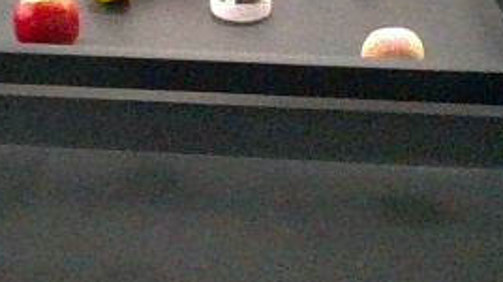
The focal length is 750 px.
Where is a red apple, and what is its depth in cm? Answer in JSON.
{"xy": [44, 14], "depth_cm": 104.0}
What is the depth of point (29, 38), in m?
1.050
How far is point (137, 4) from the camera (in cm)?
118.4
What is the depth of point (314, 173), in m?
0.811
